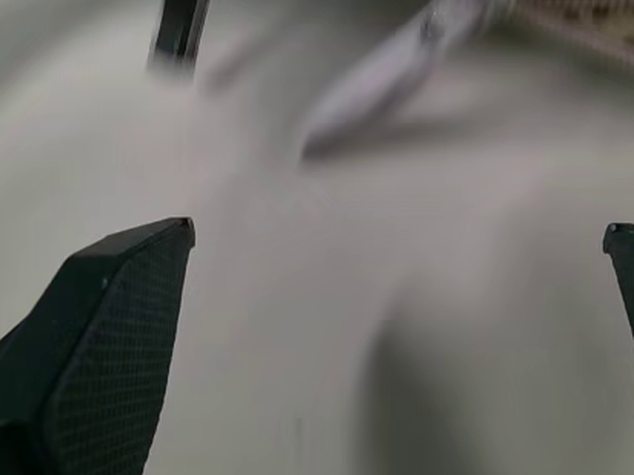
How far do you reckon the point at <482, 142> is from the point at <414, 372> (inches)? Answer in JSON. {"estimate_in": 2.4}
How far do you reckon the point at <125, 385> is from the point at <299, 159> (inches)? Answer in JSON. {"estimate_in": 3.8}
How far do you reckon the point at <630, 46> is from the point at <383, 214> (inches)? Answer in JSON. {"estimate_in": 2.9}
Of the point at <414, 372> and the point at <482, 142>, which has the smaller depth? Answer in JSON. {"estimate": "point at <414, 372>"}
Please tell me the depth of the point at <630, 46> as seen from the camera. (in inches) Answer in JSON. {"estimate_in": 5.7}
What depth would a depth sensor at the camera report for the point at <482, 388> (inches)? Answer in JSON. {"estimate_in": 4.7}
